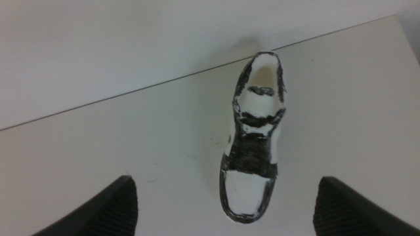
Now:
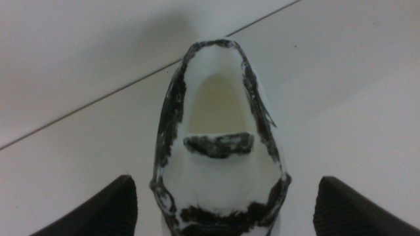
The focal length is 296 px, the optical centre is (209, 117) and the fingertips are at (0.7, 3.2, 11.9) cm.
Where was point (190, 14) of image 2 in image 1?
[260, 37]
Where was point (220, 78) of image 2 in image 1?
[267, 68]
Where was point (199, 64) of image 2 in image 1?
[259, 60]
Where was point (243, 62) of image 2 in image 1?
[278, 63]
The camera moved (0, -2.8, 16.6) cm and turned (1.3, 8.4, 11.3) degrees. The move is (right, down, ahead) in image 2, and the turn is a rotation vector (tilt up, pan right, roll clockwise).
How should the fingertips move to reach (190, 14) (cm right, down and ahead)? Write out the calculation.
Match in image 1: (260, 37)
Lens distortion: small
Without the rotation = (260, 37) rotated by (-1.3, -8.4, -11.3) degrees = (201, 41)
Parallax in y = 41 - 14 = 27 px
Pixels from centre = 41 - 117 = -76 px
Depth = (focal length * move down - pixels from centre * move ahead) / parallax = (296 * (-2.8) - (-76) * 16.6) / 27 = (-828.8 - (-1261.6)) / 27 = 432.8 / 27 = 16.0 cm
Right of the camera = (x - centre x) * depth / focal length = (190 - 209) * 16.0 / 296 = -1.0 cm
Down from the camera = (y - centre y) * depth / focal length = (14 - 117) * 16.0 / 296 = -5.6 cm
From the fingertips = (right, down, depth) - fingertips = (-1.0, -5.6, 16.0) - (0.7, 3.2, 11.9) = (-1.7, -8.8, 4.1) cm
Between the fingers? no
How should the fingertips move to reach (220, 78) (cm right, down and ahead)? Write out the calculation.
Match in image 1: (267, 68)
Lens distortion: small
Without the rotation = (267, 68) rotated by (-1.3, -8.4, -11.3) degrees = (213, 70)
Parallax in y = 70 - 78 = -8 px, too small to triangulate
Estimated depth ~ 12.5 cm
Right of the camera = (x - centre x) * depth / focal length = (220 - 209) * 12.5 / 296 = 0.5 cm
Down from the camera = (y - centre y) * depth / focal length = (78 - 117) * 12.5 / 296 = -1.6 cm
From the fingertips = (right, down, depth) - fingertips = (0.5, -1.6, 12.5) - (0.7, 3.2, 11.9) = (-0.2, -4.8, 0.6) cm
Between the fingers? no
